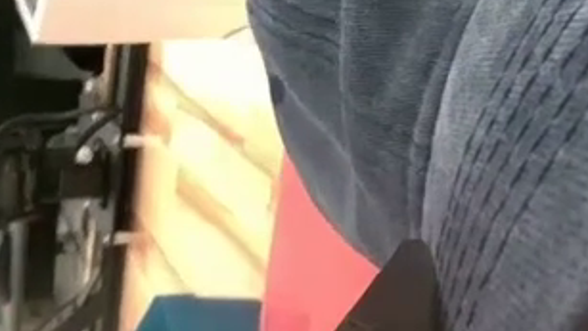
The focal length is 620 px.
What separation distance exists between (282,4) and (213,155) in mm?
324

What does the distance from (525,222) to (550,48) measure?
0.024 meters

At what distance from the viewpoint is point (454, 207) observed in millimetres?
90

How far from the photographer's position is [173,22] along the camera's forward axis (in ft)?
1.254

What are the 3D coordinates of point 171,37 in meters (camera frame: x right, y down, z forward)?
(-0.075, -0.080, 0.402)

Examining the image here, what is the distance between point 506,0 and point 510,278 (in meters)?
0.047

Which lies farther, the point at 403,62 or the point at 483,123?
the point at 403,62

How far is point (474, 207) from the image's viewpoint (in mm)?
85

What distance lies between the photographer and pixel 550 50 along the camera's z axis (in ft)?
0.263

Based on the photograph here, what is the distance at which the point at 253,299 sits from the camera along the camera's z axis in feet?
1.329

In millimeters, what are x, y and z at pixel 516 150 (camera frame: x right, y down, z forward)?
(30, -2, 80)

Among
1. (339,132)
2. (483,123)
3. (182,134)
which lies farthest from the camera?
(182,134)

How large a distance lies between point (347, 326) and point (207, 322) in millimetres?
314

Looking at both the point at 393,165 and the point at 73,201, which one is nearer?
the point at 393,165

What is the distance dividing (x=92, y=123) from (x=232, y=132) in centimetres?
29.7

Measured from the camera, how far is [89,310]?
29.06 inches

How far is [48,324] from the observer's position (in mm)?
734

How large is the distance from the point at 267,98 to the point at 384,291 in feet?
1.080

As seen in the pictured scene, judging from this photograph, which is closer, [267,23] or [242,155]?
[267,23]

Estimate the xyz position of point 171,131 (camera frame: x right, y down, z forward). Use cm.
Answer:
(-10.6, -3.1, 57.3)

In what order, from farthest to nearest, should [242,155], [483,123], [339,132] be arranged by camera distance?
[242,155] > [339,132] > [483,123]

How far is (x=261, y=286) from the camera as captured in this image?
15.94 inches

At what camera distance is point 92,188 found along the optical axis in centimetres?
68.4
